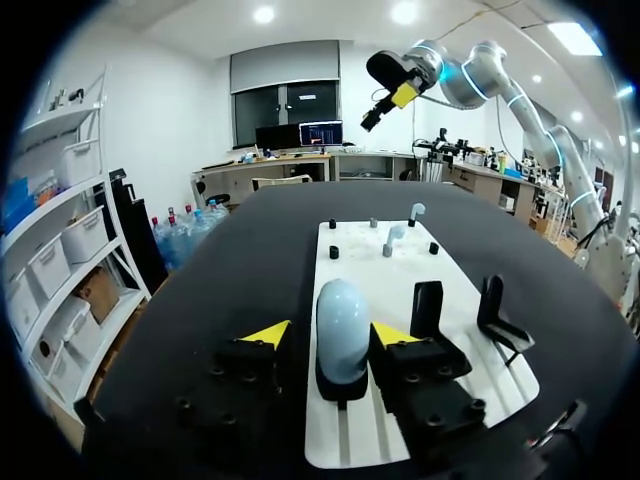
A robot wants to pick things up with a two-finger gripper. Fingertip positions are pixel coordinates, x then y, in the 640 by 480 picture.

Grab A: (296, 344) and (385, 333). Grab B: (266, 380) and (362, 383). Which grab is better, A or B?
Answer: A

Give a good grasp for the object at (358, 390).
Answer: [[297, 349], [387, 347]]

